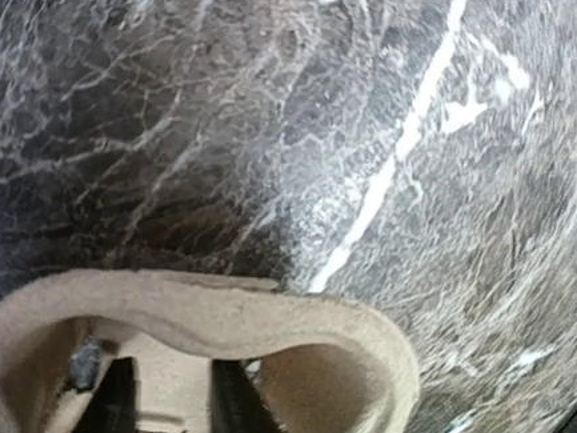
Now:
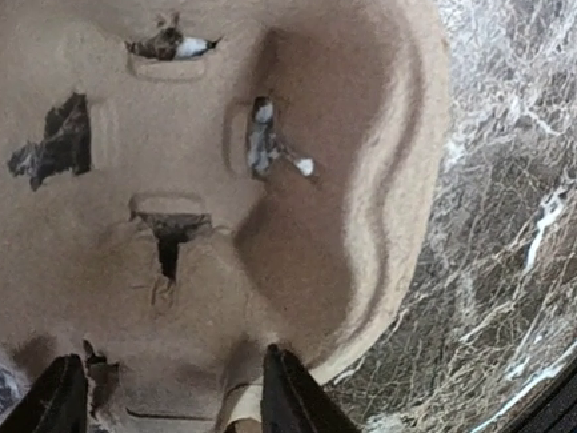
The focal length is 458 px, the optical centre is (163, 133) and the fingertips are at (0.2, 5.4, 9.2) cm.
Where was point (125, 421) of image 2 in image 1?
out of view
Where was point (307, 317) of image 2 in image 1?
out of view
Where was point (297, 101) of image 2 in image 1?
[284, 381]
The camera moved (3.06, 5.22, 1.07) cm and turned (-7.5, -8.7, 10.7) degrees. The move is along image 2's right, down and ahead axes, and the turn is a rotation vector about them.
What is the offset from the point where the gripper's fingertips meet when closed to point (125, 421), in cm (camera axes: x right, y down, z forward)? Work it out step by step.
In image 1: out of view, so can't triangulate
Estimated depth ≈ 9.0 cm
Right of the camera ≈ -0.8 cm
Down from the camera ≈ 6.6 cm
From the fingertips = (right, down, depth) - fingertips = (-0.8, 6.6, 9.0) - (0.2, 5.4, 9.2) = (-1.0, 1.2, -0.2) cm
Is that point where the fingertips would close? yes
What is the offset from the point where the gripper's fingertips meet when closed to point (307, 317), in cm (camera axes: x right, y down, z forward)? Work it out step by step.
In image 1: out of view, so can't triangulate
Estimated depth ≈ 9.2 cm
Right of the camera ≈ 3.2 cm
Down from the camera ≈ 4.1 cm
From the fingertips = (right, down, depth) - fingertips = (3.2, 4.1, 9.2) - (0.2, 5.4, 9.2) = (3.0, -1.3, 0.0) cm
Is that point where the fingertips would close? maybe
